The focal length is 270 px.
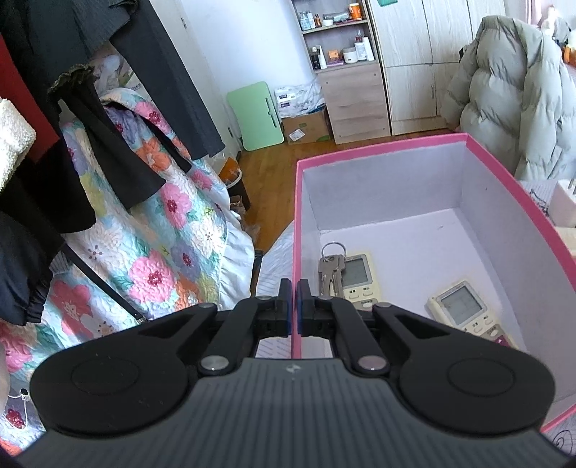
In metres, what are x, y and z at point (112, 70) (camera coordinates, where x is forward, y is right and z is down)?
(0.647, -0.603, -0.517)

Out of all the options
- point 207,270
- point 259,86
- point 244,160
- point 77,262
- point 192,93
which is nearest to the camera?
point 77,262

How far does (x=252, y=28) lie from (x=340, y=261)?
85.26 inches

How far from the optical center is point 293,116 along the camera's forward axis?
2.069 meters

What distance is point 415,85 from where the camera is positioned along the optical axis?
5.318 ft

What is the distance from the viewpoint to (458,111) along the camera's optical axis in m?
1.063

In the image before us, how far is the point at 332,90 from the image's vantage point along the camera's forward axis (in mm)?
1780

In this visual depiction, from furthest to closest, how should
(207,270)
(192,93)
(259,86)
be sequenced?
(259,86) > (207,270) > (192,93)

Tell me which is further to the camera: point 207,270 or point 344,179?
point 207,270

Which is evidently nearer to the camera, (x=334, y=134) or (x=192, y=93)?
(x=192, y=93)

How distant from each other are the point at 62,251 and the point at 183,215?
1.779 feet

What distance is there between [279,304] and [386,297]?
0.195 metres

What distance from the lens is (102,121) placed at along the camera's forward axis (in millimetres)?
633

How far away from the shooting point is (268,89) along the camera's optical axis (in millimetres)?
2089

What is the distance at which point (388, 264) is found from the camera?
289mm

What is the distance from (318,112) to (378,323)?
6.947 feet

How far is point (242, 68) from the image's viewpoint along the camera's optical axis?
1977 millimetres

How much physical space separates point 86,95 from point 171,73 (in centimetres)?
28.7

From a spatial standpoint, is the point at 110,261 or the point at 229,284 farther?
the point at 229,284

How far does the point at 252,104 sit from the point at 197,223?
159.4 cm

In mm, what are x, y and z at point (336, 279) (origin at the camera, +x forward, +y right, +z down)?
(272, 47, 58)

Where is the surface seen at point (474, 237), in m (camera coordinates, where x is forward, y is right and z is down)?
(0.271, 0.222, 0.017)

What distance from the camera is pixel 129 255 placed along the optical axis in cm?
61.0
